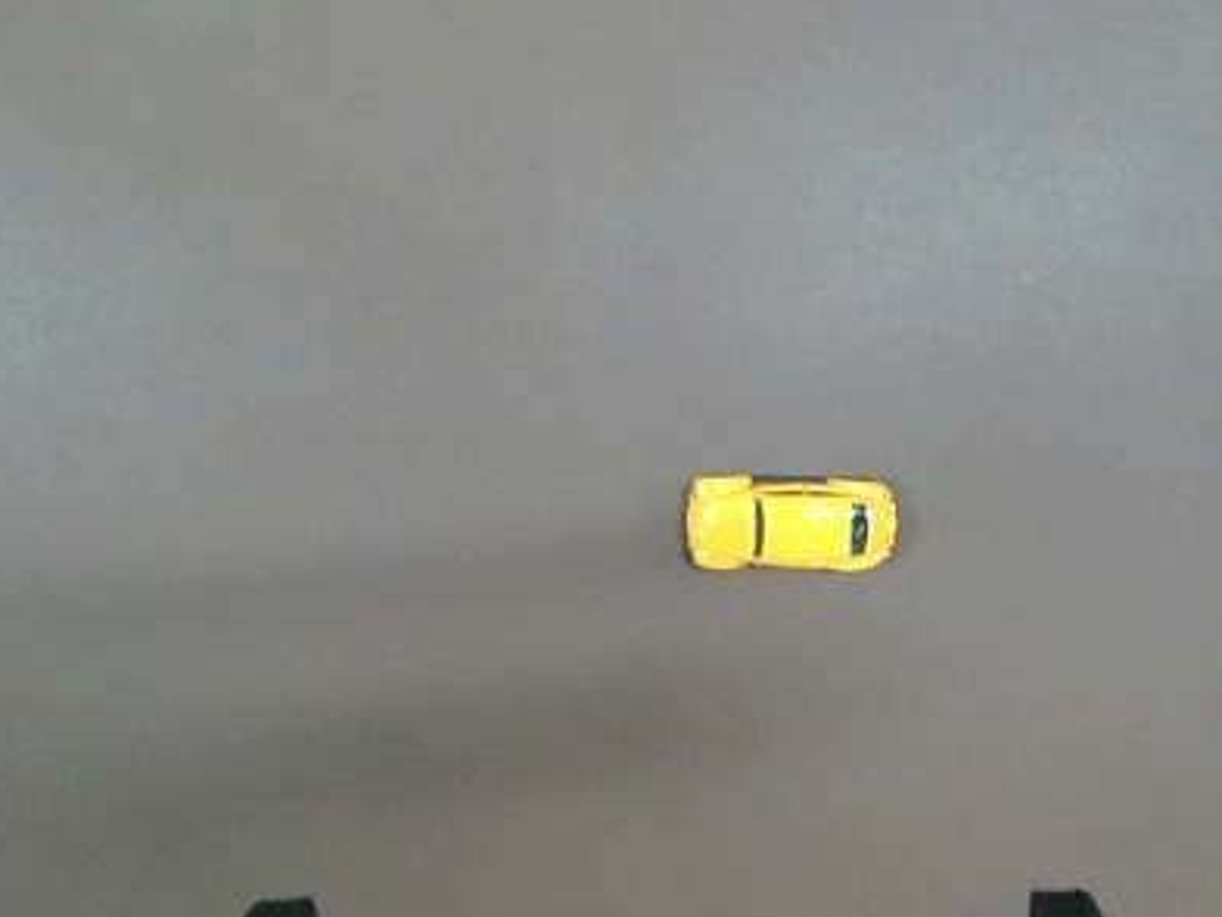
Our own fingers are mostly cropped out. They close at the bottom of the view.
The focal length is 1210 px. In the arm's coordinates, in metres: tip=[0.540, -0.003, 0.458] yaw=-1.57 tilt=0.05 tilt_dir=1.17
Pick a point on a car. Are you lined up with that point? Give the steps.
Car: pixel (810, 523)
Where the gripper would land: (774, 510)
Error right in the picture: about 0.018 m
Error up in the picture: about -0.007 m
Picture right, in the arm's axes = (cos(yaw), sin(yaw)) = (cos(-1.57), sin(-1.57)) = (0.001, -1.000)
Picture up, in the arm's axes = (-sin(yaw), cos(yaw)) = (1.000, 0.001)
Move = error right * picture right + error up * picture up = 0.018 * (0.001, -1.000) + (-0.007) * (1.000, 0.001) = (-0.007, -0.018) m
Goal = tip + move = (0.540, -0.003) + (-0.007, -0.018) = (0.533, -0.021) m
Length of the move = sqrt((-0.007)^2 + (-0.018)^2) = 0.019 m
Lined up (within 0.02 m)? 0.019 < 0.02, so yes
